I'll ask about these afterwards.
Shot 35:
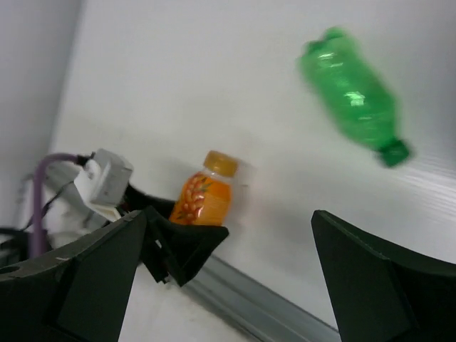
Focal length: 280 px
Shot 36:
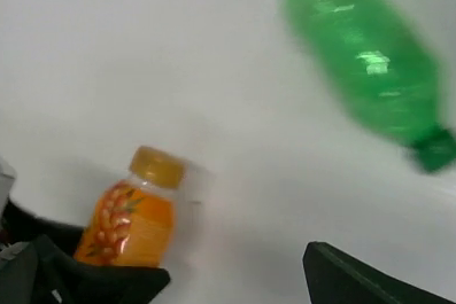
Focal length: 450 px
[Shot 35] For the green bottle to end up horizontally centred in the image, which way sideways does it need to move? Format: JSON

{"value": "left"}

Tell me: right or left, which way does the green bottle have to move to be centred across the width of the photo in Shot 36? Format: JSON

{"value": "left"}

